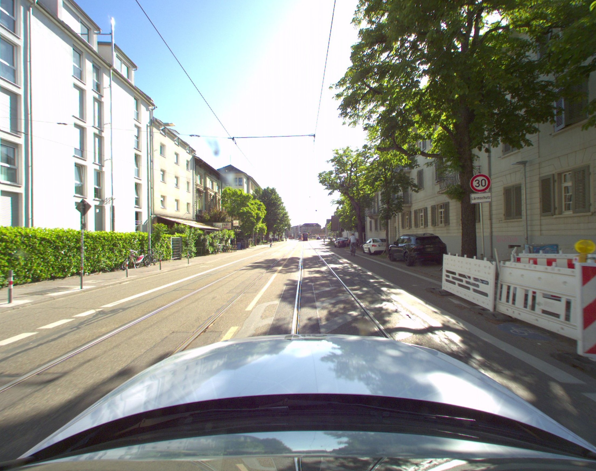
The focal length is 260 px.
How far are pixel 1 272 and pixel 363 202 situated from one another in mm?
24666

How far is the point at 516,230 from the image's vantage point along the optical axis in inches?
498

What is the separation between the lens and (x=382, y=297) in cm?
646

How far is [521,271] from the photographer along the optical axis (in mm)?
4556

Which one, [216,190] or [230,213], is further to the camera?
[216,190]

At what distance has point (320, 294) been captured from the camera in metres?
6.87

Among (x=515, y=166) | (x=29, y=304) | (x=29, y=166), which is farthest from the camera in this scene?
(x=29, y=166)

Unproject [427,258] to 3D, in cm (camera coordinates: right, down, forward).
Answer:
(620, 109, 1233)

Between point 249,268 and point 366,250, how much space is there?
12.2m

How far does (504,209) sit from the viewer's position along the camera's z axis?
13.4 metres

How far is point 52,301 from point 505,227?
61.5ft

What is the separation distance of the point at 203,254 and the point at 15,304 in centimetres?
1932

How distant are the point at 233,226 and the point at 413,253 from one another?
2905 cm

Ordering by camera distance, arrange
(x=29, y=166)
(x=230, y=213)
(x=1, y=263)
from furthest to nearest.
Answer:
(x=230, y=213) → (x=29, y=166) → (x=1, y=263)

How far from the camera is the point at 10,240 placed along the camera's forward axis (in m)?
8.79

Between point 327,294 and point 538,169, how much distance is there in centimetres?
1143

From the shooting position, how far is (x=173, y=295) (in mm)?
7249

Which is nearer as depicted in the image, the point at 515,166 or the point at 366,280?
the point at 366,280

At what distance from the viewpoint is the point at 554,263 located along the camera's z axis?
558 cm

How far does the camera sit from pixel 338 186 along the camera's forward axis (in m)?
25.2

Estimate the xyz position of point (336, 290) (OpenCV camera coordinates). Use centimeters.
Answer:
(109, 154, 744)

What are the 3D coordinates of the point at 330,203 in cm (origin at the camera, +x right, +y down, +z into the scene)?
(568, -550, 4489)

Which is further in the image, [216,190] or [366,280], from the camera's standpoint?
[216,190]
